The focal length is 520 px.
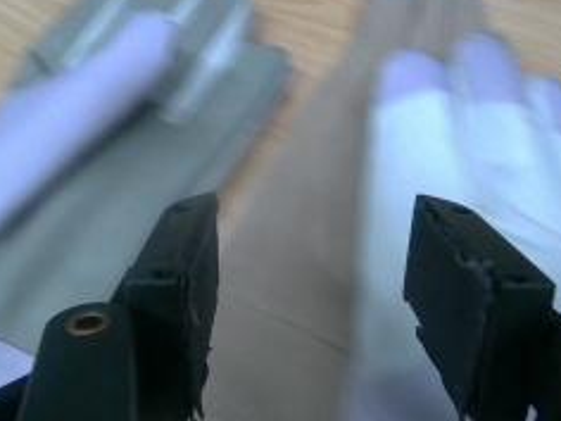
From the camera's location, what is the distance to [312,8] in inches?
10.28

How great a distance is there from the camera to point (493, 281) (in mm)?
69

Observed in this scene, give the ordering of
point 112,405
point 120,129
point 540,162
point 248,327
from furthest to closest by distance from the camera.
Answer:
1. point 120,129
2. point 248,327
3. point 540,162
4. point 112,405

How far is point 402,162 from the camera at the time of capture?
0.542 feet

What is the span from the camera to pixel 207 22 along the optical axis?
22.9 cm

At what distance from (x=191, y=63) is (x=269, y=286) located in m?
0.100

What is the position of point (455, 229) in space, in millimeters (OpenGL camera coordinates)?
(27, -3, -80)

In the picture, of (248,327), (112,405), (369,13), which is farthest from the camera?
(369,13)

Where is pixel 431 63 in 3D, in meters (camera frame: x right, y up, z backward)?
(0.053, 0.052, -0.184)

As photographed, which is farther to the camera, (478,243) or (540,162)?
(540,162)

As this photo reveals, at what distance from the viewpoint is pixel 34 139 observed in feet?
0.607

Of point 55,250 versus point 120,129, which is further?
point 120,129

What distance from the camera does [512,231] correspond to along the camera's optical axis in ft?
0.496

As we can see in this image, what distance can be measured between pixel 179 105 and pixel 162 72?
15 millimetres

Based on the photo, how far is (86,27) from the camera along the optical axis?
219 millimetres

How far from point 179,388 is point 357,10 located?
0.764ft

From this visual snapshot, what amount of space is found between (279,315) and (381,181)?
0.200 feet

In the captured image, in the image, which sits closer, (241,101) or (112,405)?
(112,405)

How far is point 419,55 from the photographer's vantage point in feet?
0.613

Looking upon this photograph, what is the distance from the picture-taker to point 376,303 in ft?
0.482

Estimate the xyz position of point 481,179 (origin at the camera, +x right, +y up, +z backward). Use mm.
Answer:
(61, 9, -159)

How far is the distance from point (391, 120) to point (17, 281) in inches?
5.59

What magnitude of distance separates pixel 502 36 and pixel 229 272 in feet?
0.562
